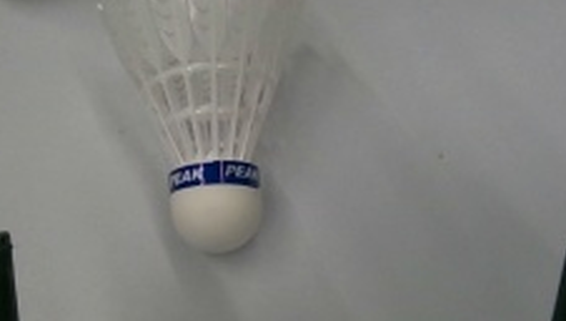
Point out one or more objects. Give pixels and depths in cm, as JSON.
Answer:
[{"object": "shuttlecock", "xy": [206, 86], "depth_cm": 14.6}]

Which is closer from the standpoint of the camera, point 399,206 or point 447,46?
point 399,206

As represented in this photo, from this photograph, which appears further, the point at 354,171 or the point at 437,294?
the point at 354,171

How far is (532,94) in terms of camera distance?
186mm

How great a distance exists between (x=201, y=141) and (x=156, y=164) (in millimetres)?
37

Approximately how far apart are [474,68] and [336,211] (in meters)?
0.070

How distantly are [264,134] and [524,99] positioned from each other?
3.31 inches

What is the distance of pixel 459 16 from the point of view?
0.204 meters

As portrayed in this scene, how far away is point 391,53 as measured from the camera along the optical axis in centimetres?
19.6

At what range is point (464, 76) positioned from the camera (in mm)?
190

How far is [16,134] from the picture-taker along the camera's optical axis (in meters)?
0.183

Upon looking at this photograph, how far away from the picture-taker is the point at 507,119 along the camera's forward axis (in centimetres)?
18.1

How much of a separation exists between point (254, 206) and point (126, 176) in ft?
0.169

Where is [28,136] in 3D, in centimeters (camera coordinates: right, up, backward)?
(-8.8, 0.8, -18.3)

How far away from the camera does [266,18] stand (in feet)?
0.502

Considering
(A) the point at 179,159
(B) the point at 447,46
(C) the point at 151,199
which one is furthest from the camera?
(B) the point at 447,46

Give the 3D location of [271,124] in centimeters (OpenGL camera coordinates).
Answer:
(-0.4, 1.2, -18.2)

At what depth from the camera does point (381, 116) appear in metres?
0.183
